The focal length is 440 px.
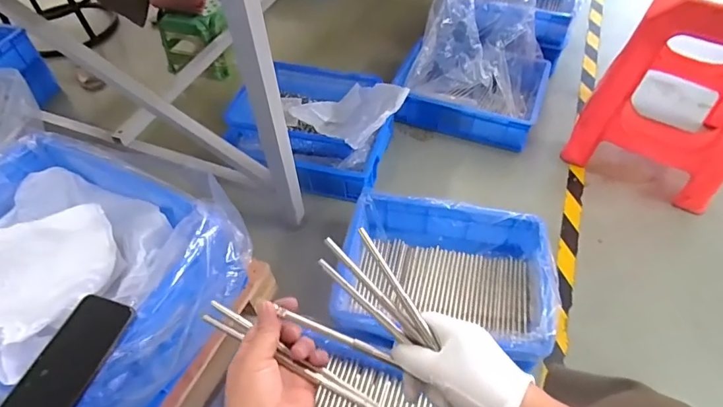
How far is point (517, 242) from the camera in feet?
3.278

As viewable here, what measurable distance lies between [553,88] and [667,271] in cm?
80.3

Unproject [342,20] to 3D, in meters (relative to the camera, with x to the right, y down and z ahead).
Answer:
(-0.087, -0.843, 2.045)

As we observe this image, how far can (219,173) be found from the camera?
1038 mm

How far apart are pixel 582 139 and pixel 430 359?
1036 mm

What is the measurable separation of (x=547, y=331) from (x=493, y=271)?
0.191 m

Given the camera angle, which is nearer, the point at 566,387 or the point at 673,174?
the point at 566,387

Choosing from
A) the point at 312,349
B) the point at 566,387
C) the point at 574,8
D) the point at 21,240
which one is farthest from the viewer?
the point at 574,8

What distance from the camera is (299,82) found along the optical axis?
48.13 inches

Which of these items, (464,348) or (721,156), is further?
(721,156)

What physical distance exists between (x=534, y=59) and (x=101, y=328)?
1.316m

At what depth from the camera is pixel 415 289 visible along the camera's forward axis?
0.943 m

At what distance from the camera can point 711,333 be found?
0.940 metres

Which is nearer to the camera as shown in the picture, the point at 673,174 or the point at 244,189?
the point at 244,189

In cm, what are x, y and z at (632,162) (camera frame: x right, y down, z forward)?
(76.9, -11.5, 125.3)

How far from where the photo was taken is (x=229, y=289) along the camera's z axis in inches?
25.12

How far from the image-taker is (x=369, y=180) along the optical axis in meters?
1.117

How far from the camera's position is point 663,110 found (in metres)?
1.535

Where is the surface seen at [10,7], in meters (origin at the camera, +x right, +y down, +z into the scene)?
(-0.702, -0.391, 0.883)

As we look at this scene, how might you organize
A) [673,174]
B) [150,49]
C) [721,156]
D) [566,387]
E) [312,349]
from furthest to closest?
[150,49]
[673,174]
[721,156]
[566,387]
[312,349]

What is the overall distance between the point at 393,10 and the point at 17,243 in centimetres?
180.0

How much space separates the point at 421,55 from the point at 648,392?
3.625 feet

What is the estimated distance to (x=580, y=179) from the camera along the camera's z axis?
1208 mm
